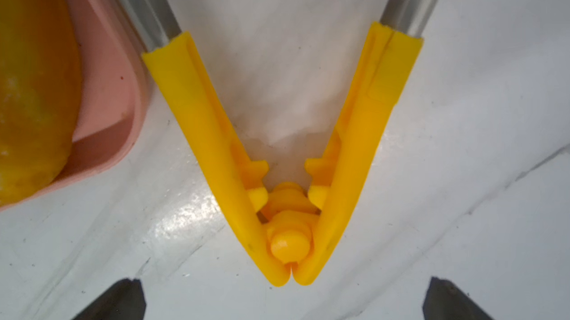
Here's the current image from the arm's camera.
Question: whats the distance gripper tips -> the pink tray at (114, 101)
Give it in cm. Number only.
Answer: 9.2

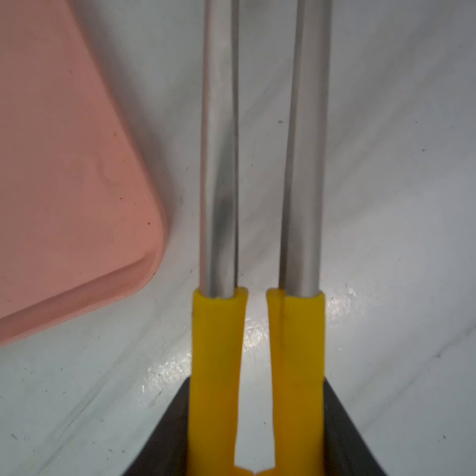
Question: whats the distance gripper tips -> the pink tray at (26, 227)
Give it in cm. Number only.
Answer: 13.5

